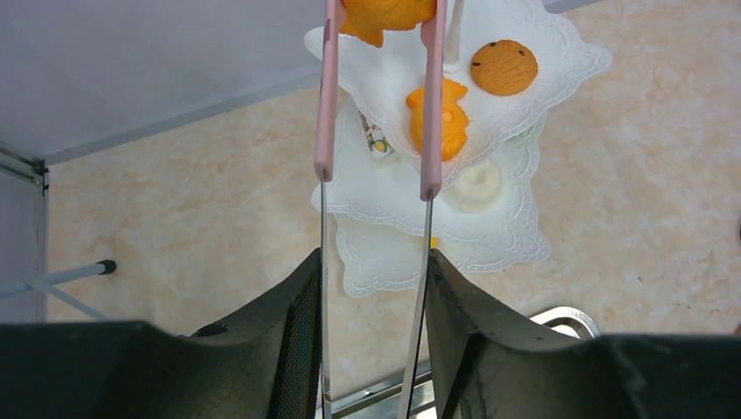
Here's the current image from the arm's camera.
which closer to hand, the orange pastry at 453,118 or the round cookie at 502,63: The orange pastry.
